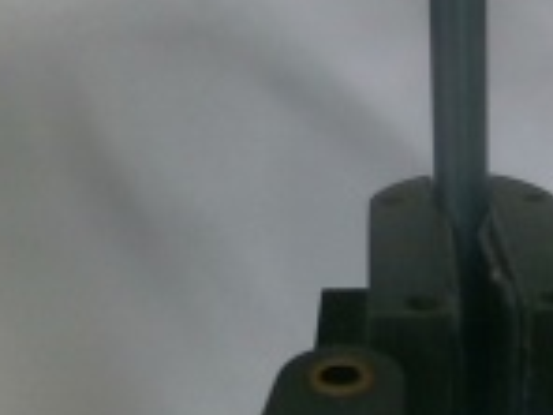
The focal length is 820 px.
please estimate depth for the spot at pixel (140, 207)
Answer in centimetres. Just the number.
24.8

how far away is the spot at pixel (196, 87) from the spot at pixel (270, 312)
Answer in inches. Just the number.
3.9

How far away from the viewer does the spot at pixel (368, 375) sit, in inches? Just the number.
2.7

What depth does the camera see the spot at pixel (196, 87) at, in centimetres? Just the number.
27.9

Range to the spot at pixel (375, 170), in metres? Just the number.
0.233

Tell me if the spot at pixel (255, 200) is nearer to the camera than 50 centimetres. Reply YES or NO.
YES

